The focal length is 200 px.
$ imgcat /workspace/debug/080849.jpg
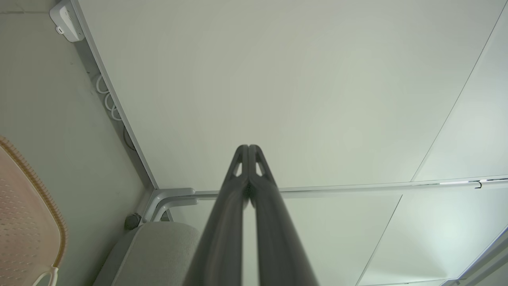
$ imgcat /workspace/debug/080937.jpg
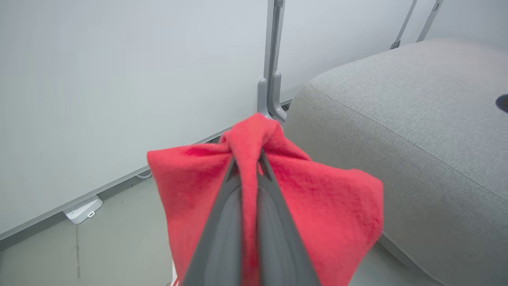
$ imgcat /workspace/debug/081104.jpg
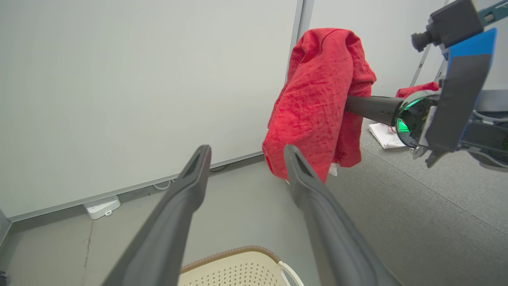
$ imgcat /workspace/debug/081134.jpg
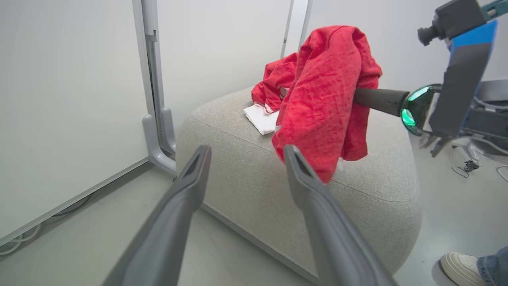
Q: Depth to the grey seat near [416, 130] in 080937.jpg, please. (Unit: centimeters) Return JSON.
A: {"result_cm": 35.0}
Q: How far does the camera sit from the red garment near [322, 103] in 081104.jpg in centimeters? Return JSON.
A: {"result_cm": 17.5}
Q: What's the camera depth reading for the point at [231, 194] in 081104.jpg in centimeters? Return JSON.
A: {"result_cm": 75.8}
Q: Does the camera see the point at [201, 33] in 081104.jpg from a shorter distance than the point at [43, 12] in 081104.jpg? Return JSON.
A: {"result": false}
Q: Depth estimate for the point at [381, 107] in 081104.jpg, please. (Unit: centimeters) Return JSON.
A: {"result_cm": 17.6}
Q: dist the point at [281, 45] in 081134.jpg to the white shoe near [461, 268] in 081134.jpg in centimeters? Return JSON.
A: {"result_cm": 138.3}
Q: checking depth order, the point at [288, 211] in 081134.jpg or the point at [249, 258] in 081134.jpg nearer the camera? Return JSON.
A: {"result": "point at [288, 211] in 081134.jpg"}
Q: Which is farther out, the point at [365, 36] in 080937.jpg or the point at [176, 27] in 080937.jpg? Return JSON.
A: {"result": "point at [365, 36] in 080937.jpg"}
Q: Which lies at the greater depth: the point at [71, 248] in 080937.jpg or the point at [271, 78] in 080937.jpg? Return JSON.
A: {"result": "point at [271, 78] in 080937.jpg"}
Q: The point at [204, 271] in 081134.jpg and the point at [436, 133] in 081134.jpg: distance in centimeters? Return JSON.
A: {"result_cm": 54.5}
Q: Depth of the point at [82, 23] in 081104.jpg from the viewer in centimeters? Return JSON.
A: {"result_cm": 41.2}
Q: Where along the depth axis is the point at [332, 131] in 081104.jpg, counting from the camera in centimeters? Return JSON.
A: {"result_cm": 18.1}
